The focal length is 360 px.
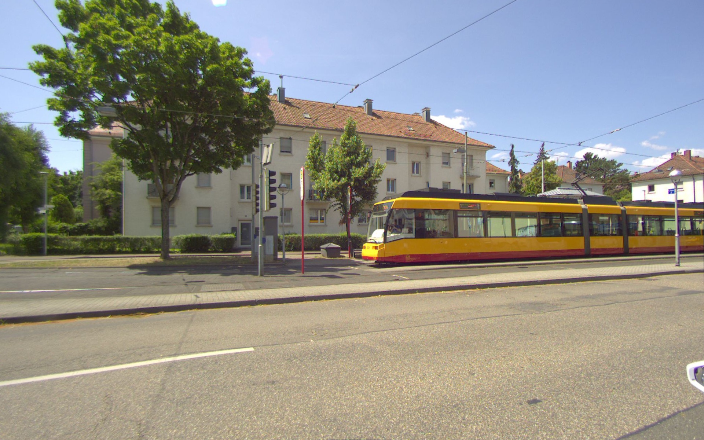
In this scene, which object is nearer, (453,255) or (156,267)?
(156,267)

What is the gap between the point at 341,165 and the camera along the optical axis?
65.5 ft

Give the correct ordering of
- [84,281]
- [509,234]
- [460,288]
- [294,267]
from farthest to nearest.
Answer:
[509,234], [294,267], [84,281], [460,288]

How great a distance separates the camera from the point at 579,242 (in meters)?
20.0

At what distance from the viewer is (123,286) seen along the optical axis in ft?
31.1

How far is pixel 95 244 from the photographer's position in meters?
21.8

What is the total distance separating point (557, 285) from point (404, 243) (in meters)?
7.16

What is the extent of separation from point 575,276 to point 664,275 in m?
3.04

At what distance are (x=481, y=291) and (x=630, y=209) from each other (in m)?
19.7

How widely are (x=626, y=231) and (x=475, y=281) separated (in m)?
17.8

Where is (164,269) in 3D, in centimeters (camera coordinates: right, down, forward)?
(-708, 169, 1345)

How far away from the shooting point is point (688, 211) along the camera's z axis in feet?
80.9

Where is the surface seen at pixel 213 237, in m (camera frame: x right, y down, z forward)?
(-9.53, 0.92, 24.36)

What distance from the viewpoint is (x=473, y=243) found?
1700cm

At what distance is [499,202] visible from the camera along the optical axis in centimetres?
1780

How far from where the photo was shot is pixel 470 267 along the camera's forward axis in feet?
47.4

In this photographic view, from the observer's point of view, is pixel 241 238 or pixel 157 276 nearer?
pixel 157 276

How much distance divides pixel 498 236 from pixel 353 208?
316 inches

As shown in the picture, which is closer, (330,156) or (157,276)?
(157,276)

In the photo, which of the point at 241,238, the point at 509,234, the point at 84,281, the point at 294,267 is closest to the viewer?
the point at 84,281

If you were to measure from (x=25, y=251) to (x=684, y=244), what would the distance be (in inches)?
1619

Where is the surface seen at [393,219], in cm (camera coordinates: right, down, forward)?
(188, -17, 1755)

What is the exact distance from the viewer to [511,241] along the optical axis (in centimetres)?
1799
